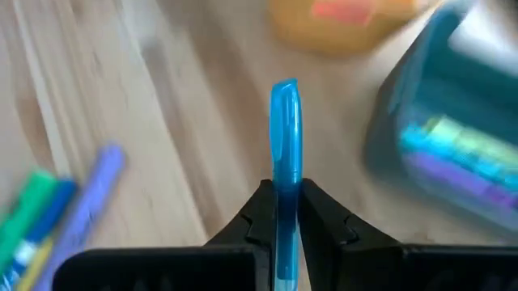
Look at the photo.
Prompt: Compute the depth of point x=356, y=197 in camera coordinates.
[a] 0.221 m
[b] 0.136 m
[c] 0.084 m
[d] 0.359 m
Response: a

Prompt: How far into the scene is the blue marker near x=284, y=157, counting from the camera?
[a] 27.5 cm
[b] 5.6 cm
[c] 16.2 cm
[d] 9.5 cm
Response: d

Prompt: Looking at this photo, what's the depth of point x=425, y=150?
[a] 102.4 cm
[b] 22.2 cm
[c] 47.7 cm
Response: b

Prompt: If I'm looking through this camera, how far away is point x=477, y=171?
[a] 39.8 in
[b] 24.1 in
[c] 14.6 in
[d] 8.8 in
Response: d

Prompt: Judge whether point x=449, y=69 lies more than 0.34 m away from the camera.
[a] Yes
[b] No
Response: b

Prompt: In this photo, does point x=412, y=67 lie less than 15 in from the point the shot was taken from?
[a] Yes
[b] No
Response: a

